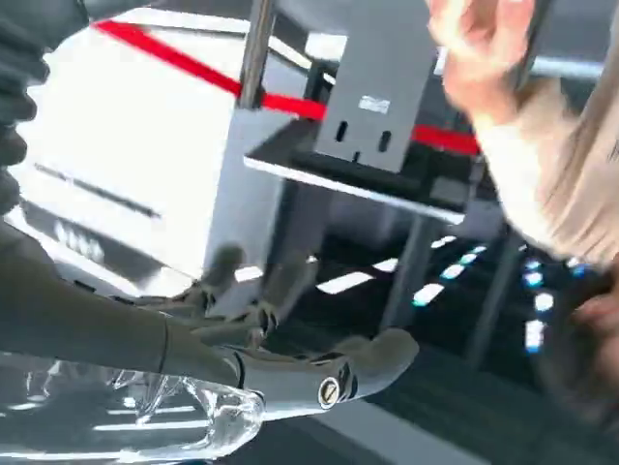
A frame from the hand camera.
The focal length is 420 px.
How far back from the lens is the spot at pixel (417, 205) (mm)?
About 916mm.
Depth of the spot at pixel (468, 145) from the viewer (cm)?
About 121.9cm from the camera.
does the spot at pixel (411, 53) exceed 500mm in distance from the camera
Yes
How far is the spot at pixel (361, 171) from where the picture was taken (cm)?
Approximately 96.6cm.
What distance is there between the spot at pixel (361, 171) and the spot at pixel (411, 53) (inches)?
Somewhere around 11.1in.
